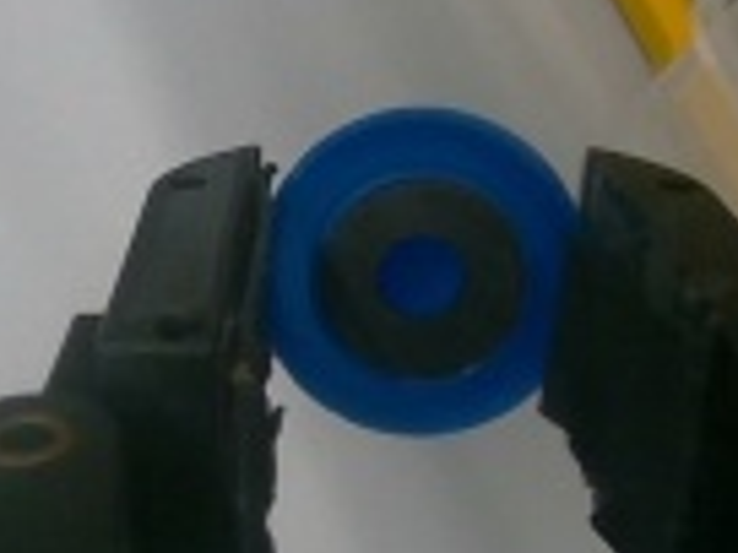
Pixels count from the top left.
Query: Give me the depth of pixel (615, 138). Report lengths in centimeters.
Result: About 32.7 centimeters.
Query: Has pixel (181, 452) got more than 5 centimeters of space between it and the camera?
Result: Yes
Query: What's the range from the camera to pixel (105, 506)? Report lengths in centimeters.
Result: The depth is 6.5 centimeters.
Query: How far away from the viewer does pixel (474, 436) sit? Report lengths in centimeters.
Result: Close to 30.7 centimeters.
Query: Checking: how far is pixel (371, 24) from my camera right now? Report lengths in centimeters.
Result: Its depth is about 32.2 centimeters.
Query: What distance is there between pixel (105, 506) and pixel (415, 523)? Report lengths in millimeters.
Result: Just about 241 millimeters.
